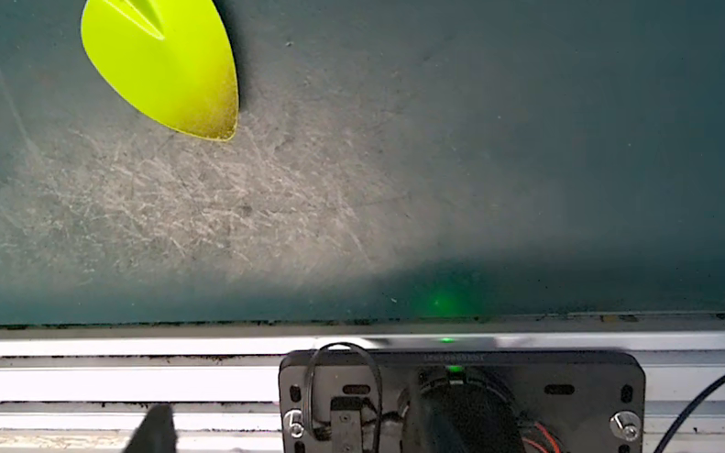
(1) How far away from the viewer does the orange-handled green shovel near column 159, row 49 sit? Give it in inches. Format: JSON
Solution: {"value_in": 11.9}
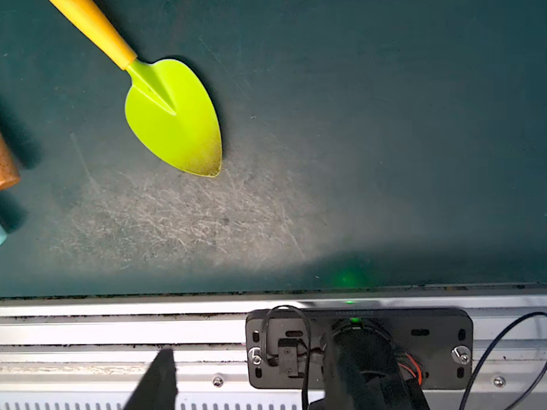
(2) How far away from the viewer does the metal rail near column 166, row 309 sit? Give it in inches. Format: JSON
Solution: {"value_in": 15.2}
